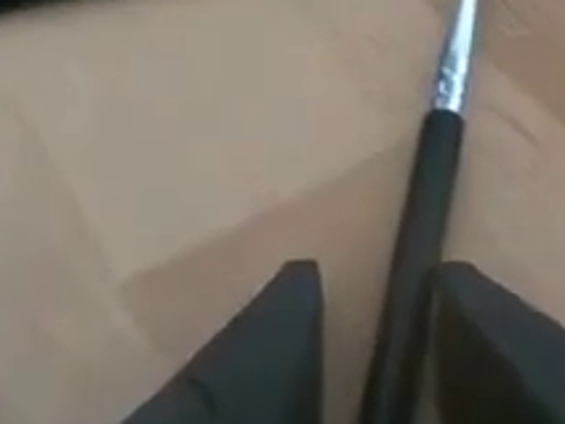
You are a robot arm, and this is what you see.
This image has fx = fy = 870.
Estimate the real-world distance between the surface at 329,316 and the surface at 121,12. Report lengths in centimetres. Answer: Somewhere around 5.4 centimetres.
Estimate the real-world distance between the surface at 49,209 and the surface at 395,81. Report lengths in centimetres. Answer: Somewhere around 4.9 centimetres.
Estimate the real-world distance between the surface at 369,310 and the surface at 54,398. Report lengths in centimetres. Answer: Somewhere around 3.7 centimetres.
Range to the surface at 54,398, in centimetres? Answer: Depth: 9.5 centimetres.
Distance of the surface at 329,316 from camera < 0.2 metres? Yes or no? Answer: Yes.
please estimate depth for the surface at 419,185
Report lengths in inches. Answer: I'd estimate 4.3 inches.
